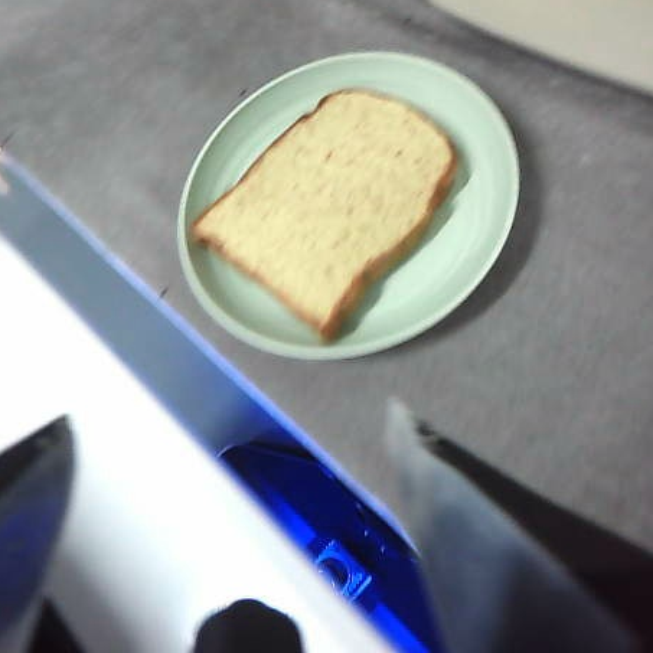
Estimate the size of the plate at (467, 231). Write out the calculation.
Physical size ~ 20.0 cm
Opposite edges: (189, 285), (507, 126)
Apparent size = sqrt((507 - 189)**2 + (285 - 126)**2) = 356 px
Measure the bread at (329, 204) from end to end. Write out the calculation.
Physical size ~ 13.7 cm
Opposite edges: (261, 282), (413, 110)
Apparent size = sqrt((413 - 261)**2 + (282 - 110)**2) = 230 px
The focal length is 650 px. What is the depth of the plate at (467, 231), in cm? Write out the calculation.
Depth = focal length * physical size / apparent size = 650 * 20.0 / 356 = 36.5 cm
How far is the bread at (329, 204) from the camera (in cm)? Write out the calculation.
Depth = focal length * physical size / apparent size = 650 * 13.7 / 230 = 38.7 cm
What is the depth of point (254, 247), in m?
0.385
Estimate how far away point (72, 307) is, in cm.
45.7
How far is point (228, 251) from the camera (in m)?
0.390
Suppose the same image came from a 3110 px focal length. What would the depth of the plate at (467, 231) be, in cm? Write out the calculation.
Depth = focal length * physical size / apparent size = 3110 * 20.0 / 356 = 174.7 cm
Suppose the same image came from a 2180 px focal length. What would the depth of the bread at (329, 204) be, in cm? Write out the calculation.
Depth = focal length * physical size / apparent size = 2180 * 13.7 / 230 = 129.9 cm
